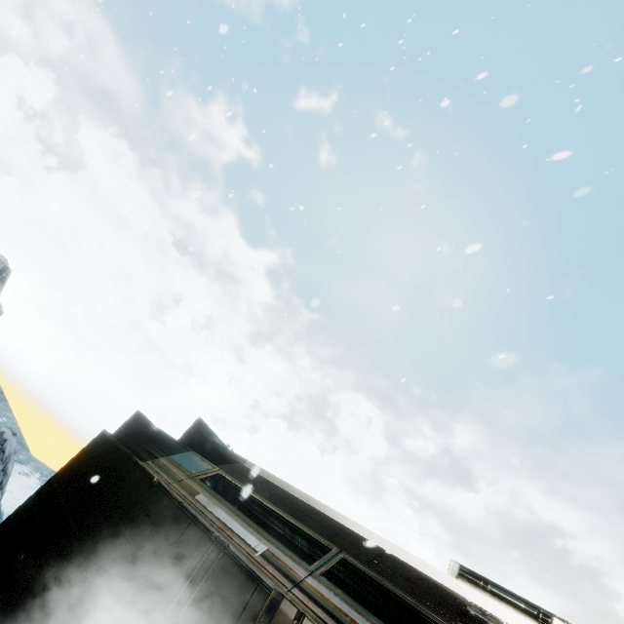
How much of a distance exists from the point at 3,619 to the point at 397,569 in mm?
6581

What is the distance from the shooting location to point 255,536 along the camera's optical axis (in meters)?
5.23

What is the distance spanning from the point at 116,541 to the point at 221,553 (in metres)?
2.39

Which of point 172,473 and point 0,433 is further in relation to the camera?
point 0,433

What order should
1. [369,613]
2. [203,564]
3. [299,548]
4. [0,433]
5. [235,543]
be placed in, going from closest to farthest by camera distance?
[369,613] → [203,564] → [235,543] → [299,548] → [0,433]

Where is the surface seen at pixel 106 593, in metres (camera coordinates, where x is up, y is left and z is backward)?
(-4.40, 3.21, -4.88)

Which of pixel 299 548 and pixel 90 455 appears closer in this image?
pixel 90 455

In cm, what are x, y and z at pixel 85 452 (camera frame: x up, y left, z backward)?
(-372, 598, -823)

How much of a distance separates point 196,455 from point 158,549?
9.97 ft

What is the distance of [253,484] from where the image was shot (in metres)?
8.29

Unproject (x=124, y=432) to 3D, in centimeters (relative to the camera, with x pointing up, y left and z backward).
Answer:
(-352, 548, -911)

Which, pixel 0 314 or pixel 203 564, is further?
pixel 0 314

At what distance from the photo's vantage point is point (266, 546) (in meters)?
5.02

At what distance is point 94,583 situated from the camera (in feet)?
16.7

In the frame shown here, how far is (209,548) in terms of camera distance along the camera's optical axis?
480cm

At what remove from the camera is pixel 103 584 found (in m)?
5.02

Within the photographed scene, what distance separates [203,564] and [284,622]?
148 centimetres

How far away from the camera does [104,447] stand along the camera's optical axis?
8094 mm

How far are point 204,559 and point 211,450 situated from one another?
5.87 m

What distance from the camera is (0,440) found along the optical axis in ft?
37.9

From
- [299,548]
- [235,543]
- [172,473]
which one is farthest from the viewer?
[299,548]

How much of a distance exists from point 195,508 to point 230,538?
111 centimetres

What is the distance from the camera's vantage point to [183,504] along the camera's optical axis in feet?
18.5
